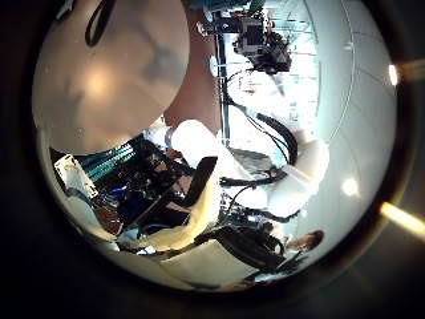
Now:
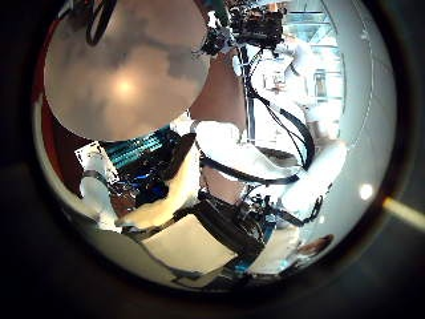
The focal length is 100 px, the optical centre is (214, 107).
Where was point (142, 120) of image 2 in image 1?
[113, 129]
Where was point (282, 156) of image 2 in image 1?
[258, 157]
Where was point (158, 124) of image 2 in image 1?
[130, 133]
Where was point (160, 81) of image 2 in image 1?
[131, 84]
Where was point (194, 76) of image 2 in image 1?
[170, 78]
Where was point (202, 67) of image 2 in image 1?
[179, 68]
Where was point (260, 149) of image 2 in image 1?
[235, 150]
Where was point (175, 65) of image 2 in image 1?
[150, 66]
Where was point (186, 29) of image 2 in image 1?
[166, 26]
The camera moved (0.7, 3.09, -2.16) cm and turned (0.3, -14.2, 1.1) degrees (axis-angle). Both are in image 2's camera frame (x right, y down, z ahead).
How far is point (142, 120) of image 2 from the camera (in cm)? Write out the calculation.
Match in image 1: (113, 129)
Lens distortion: too large to triangulate
Estimated depth: about 31.5 cm
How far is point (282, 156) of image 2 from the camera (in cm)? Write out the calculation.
Match in image 1: (258, 157)
Lens distortion: too large to triangulate
Estimated depth: about 83.2 cm
